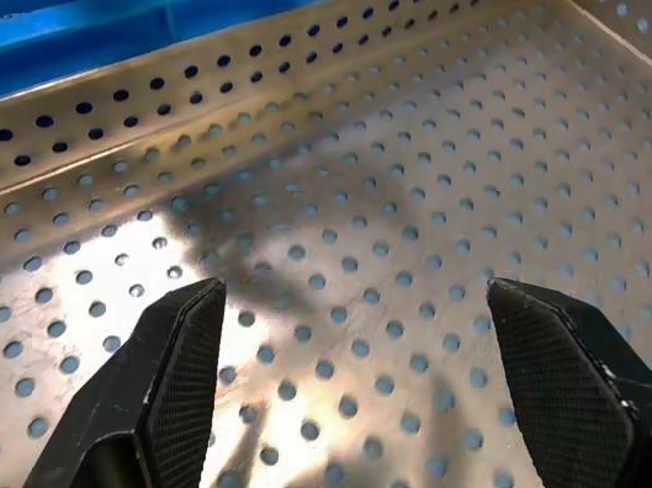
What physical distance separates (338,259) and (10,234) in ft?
0.406

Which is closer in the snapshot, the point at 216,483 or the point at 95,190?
the point at 216,483

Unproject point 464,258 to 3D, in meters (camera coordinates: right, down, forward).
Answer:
(0.054, 0.005, 0.192)

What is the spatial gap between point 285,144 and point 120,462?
0.170 metres

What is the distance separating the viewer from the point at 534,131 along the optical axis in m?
0.232

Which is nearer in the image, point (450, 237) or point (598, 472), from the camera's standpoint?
point (598, 472)

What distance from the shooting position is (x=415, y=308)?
0.179 metres

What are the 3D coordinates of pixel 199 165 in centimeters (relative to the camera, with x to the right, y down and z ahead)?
(-5.3, -3.3, 20.1)

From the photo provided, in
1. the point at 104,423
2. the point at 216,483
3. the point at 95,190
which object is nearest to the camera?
the point at 104,423

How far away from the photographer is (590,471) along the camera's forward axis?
6.8 centimetres

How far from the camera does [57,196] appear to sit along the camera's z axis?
0.184m

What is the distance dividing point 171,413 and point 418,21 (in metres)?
0.235

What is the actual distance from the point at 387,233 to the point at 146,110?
4.30 inches

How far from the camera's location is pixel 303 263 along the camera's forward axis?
18.5 cm

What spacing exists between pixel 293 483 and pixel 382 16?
0.201 metres

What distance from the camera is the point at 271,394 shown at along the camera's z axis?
0.519 feet

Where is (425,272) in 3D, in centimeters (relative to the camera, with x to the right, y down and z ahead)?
(3.8, 1.1, 18.7)

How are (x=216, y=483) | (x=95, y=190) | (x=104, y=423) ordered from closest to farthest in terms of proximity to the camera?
(x=104, y=423) → (x=216, y=483) → (x=95, y=190)

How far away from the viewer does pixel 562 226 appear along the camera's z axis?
0.204 m

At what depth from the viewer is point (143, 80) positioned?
18.1 centimetres

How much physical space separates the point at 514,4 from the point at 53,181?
0.848 feet

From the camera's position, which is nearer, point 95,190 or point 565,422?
point 565,422

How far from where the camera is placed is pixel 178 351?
0.071 metres
